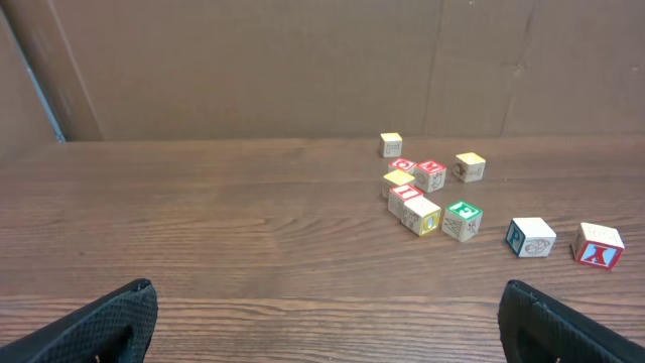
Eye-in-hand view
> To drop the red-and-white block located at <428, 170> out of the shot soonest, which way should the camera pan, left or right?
left
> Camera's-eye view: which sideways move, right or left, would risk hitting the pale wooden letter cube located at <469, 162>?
right
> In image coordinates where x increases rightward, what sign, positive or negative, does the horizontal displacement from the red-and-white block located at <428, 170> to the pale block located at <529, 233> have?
positive
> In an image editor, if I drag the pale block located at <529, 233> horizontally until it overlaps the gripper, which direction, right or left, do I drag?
left
